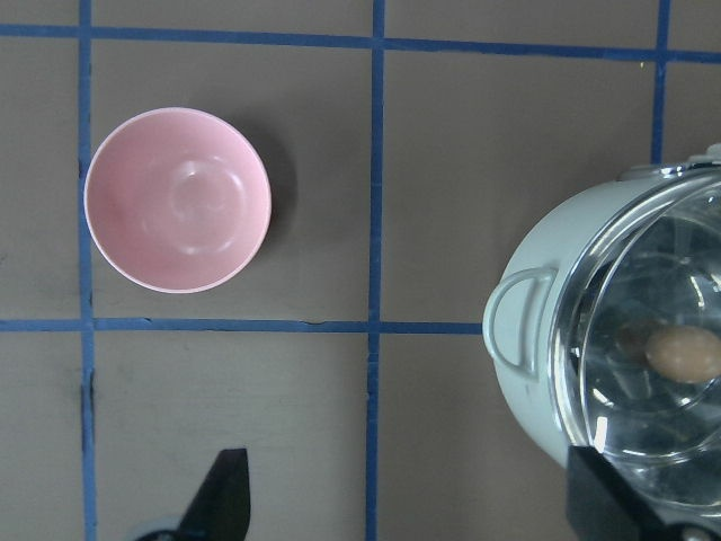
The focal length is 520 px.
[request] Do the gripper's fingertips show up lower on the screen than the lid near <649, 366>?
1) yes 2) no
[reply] 1) yes
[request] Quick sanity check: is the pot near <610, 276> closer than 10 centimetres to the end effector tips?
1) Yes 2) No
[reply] 2) No
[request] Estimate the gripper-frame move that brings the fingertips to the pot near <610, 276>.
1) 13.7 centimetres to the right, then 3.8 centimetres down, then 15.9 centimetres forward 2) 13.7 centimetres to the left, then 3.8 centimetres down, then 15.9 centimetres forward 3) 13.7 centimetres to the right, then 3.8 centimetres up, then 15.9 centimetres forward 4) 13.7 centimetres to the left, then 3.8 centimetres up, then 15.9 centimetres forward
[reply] 3) 13.7 centimetres to the right, then 3.8 centimetres up, then 15.9 centimetres forward
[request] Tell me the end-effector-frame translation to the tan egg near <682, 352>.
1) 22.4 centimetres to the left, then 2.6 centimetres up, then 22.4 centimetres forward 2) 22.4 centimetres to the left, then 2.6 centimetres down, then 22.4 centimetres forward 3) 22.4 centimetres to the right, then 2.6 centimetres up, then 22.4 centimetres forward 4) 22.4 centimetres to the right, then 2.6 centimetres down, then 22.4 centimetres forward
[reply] 4) 22.4 centimetres to the right, then 2.6 centimetres down, then 22.4 centimetres forward
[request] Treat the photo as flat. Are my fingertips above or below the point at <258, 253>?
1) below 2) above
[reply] 1) below
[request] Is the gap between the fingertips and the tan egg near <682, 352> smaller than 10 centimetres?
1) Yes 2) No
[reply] 2) No
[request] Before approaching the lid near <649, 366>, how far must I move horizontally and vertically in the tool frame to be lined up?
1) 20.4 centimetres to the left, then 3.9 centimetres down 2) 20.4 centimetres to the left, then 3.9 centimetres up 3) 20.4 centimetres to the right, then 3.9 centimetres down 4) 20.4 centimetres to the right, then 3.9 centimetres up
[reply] 3) 20.4 centimetres to the right, then 3.9 centimetres down
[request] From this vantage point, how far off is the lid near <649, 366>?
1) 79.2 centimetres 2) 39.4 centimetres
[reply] 2) 39.4 centimetres
